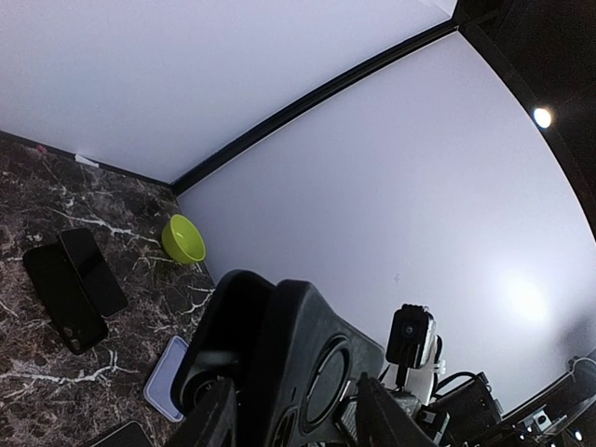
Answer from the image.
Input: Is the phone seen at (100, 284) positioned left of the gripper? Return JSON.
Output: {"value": true}
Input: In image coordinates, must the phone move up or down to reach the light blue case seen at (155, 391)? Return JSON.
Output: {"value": "down"}
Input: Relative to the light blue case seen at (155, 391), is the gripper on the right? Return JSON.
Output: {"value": true}
